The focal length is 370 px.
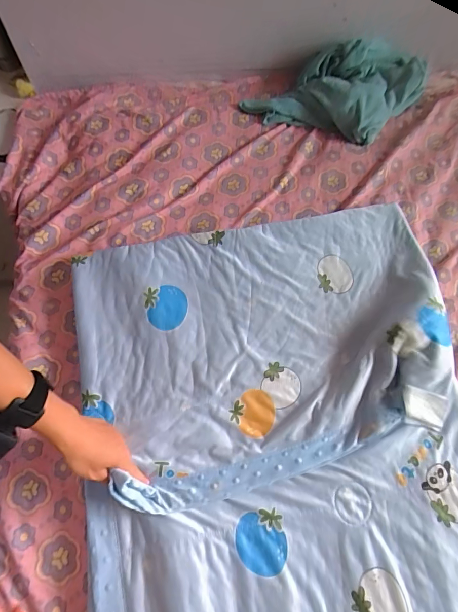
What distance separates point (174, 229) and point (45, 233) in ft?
0.772

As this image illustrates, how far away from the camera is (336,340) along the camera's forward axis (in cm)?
59.7

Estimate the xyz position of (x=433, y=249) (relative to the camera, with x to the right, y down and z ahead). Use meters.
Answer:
(0.383, -0.105, 0.690)

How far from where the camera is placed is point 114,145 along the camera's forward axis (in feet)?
2.411

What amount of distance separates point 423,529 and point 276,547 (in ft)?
0.681

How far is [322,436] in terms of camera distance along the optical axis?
0.546 meters

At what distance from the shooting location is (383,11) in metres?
0.729

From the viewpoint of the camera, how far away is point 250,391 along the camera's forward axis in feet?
1.852

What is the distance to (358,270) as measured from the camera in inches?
25.21

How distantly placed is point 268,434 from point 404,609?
27.2 cm

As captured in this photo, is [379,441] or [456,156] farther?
[456,156]

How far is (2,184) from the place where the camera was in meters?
0.728

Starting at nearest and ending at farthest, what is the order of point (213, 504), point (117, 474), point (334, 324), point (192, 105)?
1. point (117, 474)
2. point (213, 504)
3. point (334, 324)
4. point (192, 105)

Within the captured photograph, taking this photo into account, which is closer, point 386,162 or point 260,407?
point 260,407

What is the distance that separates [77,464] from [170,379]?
0.175 metres

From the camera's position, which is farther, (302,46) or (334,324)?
(302,46)

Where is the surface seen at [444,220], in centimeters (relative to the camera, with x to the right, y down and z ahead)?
(41.3, -16.4, 70.9)

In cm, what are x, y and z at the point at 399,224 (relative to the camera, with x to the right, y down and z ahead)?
(30.8, -14.8, 66.7)

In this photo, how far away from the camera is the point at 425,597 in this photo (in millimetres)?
483

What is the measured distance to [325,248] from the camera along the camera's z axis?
0.656 metres

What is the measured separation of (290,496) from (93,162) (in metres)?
0.692

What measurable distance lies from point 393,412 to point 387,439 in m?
0.041

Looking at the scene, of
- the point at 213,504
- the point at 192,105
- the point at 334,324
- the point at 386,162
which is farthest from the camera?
the point at 192,105
